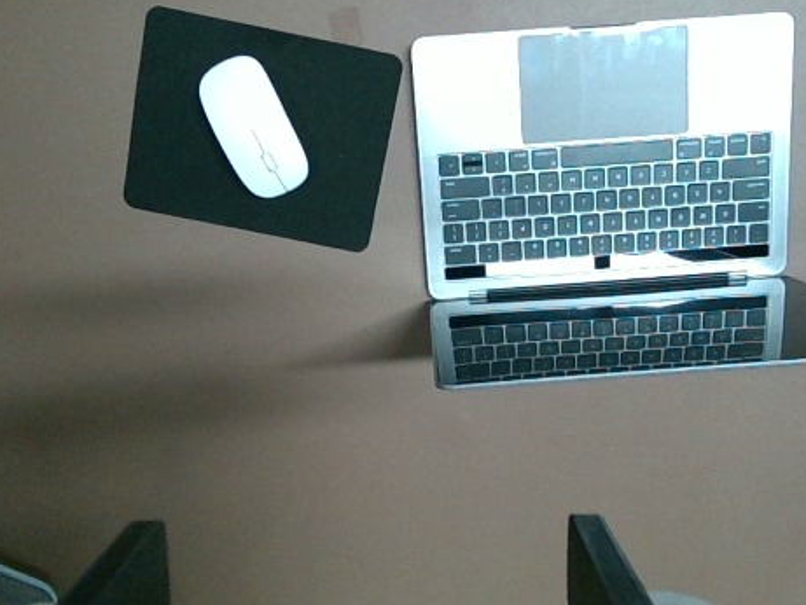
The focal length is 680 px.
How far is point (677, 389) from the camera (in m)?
0.593
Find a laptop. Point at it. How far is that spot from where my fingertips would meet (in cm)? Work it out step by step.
Where the fingertips would meet: at (372, 533), depth ~ 16.4 cm
Laptop: at (605, 165), depth ~ 55.0 cm
Forward = object depth - fingertip depth = 55.0 - 16.4 = 38.6 cm
Right of the fingertips ~ 16.6 cm
Down from the fingertips ~ -15.3 cm
Straight-line distance = sqrt(forward**2 + right**2 + down**2) = sqrt(38.6**2 + 16.6**2 + (-15.3)**2) = 44.7 cm
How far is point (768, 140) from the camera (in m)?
0.547
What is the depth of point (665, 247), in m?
0.563
